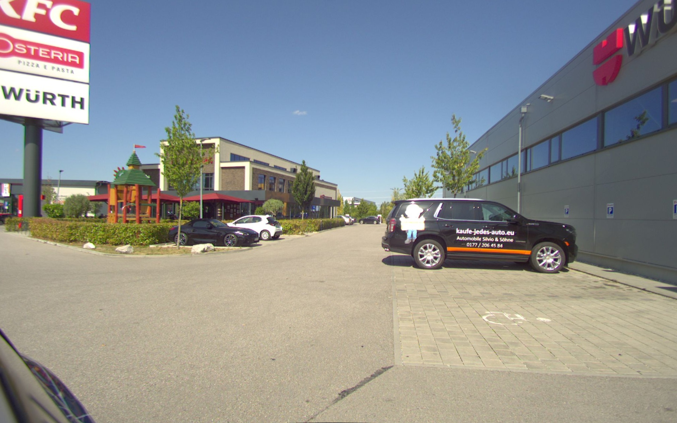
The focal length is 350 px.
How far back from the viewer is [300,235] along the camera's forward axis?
25650 millimetres

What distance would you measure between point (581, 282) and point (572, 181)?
534 centimetres

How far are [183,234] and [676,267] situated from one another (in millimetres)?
16815

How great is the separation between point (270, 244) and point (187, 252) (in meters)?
5.03

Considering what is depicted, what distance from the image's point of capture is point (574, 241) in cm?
888

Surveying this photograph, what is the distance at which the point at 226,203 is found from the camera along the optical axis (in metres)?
30.3

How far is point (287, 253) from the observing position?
547 inches

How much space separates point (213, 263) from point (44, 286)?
4328 mm

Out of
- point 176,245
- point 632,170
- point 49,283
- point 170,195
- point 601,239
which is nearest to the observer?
point 49,283

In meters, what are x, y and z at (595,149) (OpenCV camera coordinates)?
(8.06, -1.83, 10.82)

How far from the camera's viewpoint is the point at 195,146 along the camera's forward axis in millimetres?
14758

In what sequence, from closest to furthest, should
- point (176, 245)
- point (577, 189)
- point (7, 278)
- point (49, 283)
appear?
point (49, 283), point (7, 278), point (577, 189), point (176, 245)

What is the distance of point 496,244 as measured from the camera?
9.32 m

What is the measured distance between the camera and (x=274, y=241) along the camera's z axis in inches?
803

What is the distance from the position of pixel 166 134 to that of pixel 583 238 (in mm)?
15446

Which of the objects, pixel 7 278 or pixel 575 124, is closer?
pixel 7 278

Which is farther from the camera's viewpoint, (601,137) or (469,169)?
(469,169)

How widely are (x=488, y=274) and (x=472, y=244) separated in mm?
881

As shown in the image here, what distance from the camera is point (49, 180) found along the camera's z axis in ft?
142

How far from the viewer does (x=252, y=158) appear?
43.4 m

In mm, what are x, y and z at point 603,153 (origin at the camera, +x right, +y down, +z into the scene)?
(7855, -1600, 10215)

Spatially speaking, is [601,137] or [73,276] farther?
[601,137]

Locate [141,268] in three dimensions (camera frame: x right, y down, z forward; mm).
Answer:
(-5560, 1629, 10230)
